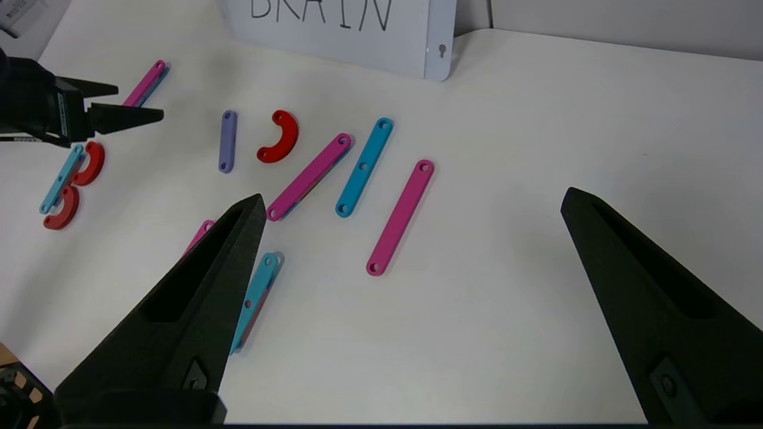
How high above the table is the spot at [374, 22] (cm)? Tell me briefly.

It's 4.2 cm up.

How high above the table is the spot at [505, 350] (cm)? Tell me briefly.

It's 0.0 cm up.

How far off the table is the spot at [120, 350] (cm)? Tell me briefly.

Its height is 30.2 cm.

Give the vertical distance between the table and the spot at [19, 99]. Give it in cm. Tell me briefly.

It's 17.9 cm up.

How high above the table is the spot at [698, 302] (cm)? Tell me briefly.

It's 25.6 cm up.

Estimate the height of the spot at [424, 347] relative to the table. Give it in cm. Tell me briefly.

Its height is 0.0 cm.

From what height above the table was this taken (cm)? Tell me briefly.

It's 36.6 cm up.

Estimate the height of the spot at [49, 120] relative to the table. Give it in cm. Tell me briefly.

It's 15.7 cm up.

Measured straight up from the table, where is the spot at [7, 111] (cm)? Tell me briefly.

It's 18.1 cm up.

